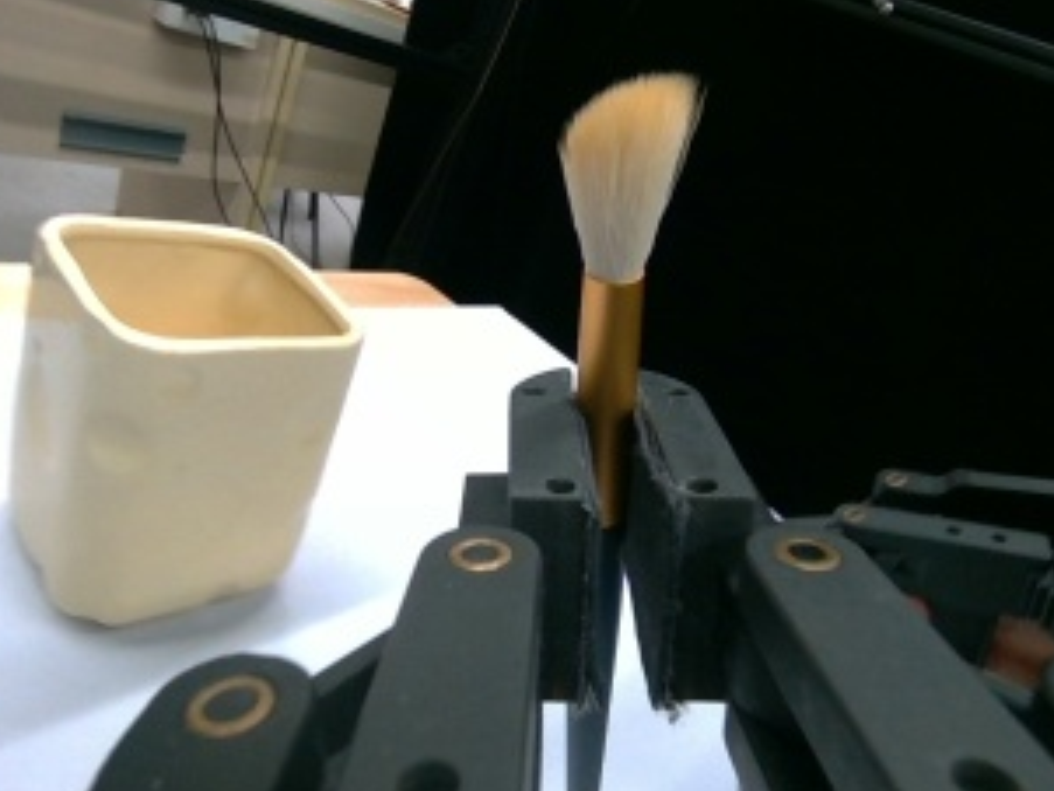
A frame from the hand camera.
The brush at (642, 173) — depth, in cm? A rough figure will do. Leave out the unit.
9

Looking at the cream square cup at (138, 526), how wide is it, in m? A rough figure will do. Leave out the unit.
0.10

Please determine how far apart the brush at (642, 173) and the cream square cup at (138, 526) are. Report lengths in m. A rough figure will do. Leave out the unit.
0.19

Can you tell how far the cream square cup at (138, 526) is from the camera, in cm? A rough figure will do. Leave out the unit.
22

